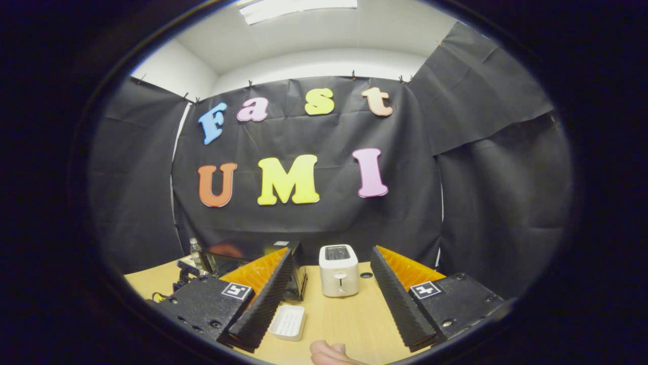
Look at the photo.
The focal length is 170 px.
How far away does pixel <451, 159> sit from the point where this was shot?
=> 0.676 meters.
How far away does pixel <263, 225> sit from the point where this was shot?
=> 0.826 meters.
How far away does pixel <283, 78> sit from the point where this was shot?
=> 1.022 meters.
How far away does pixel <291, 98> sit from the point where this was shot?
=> 0.933 meters.
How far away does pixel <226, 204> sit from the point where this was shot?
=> 0.825 meters.
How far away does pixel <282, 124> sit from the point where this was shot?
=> 0.911 meters.
